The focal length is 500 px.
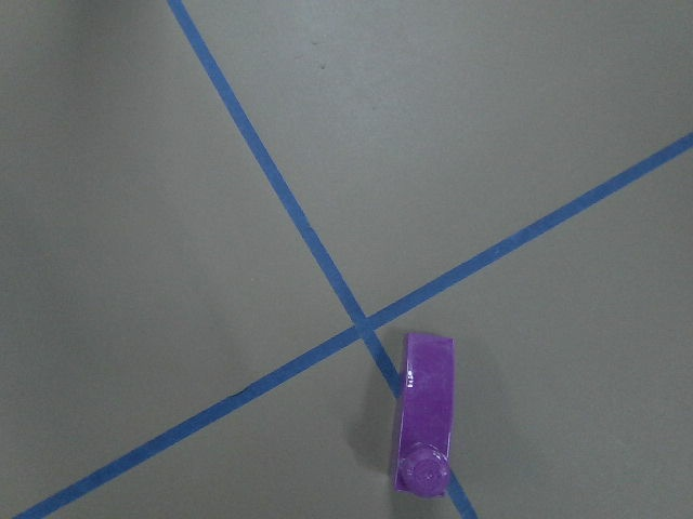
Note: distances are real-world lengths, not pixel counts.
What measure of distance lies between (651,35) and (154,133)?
1.266ft

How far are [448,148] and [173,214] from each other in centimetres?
20.6

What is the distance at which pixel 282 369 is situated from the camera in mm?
345

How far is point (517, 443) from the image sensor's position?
335mm

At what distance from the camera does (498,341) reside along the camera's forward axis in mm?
347

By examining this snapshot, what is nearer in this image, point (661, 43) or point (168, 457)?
point (168, 457)

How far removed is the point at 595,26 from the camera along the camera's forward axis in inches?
15.23

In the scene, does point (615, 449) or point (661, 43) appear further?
point (661, 43)

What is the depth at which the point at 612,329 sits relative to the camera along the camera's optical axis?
13.69 inches

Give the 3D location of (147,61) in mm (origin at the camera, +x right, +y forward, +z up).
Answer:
(-153, 385, 155)

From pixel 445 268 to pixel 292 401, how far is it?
0.140m

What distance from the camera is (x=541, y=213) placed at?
0.362 m

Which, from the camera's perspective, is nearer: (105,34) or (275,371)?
(275,371)

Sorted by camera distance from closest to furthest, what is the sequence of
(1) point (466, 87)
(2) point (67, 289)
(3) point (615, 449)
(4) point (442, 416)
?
(4) point (442, 416) < (3) point (615, 449) < (2) point (67, 289) < (1) point (466, 87)

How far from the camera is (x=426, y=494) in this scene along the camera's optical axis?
0.279 meters

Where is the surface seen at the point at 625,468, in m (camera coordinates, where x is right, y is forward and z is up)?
(0.184, 0.332, -0.137)

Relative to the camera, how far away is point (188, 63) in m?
0.385

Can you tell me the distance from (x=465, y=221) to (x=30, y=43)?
1.181 feet

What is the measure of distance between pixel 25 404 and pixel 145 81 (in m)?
0.248

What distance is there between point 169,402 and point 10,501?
0.399 ft

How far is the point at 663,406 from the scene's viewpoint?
33.9 centimetres

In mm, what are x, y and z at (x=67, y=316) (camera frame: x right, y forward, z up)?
(-196, 353, -38)

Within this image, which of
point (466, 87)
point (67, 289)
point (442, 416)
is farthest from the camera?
point (466, 87)
